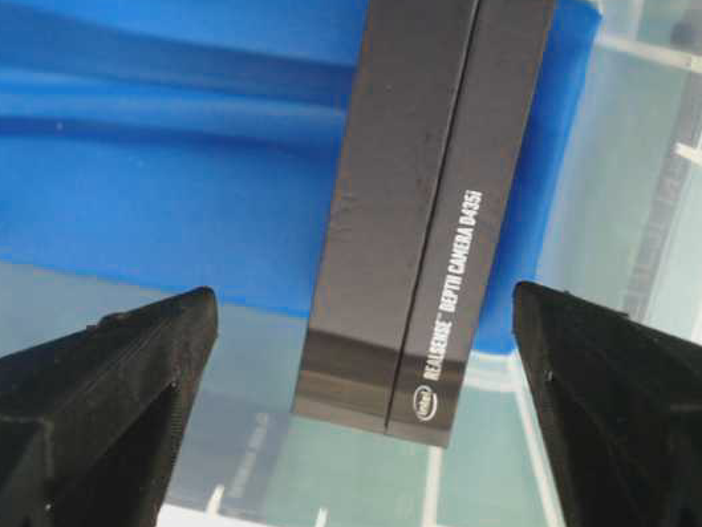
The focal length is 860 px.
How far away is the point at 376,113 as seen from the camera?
0.25 m

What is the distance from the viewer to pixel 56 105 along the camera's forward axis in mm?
351

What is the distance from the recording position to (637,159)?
26.5cm

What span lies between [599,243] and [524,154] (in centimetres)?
5.3

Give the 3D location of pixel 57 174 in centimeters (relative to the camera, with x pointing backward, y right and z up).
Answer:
(-35.8, -12.0, 3.7)

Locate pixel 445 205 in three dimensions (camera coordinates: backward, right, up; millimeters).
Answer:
(-256, 28, 17)

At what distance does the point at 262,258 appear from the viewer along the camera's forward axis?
0.36 meters

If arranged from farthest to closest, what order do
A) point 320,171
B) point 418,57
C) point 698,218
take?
point 320,171 > point 418,57 > point 698,218

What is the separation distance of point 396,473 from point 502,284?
108 millimetres

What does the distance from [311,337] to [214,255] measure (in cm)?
10.4

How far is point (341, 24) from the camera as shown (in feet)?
1.10

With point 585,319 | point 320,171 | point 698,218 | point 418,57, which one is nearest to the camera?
point 585,319

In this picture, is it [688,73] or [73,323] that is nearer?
[688,73]

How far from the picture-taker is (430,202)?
0.26 metres

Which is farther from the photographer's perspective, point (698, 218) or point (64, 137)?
point (64, 137)

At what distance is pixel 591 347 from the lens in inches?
4.47

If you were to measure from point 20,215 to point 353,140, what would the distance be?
177 mm

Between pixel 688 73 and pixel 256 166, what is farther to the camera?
pixel 256 166

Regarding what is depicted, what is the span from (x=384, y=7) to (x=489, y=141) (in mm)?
48

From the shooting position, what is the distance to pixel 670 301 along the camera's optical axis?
0.21 meters

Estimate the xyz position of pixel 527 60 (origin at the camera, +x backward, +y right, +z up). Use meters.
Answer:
(-0.244, 0.050, 0.058)

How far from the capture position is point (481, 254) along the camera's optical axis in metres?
0.26

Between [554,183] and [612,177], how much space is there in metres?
0.05
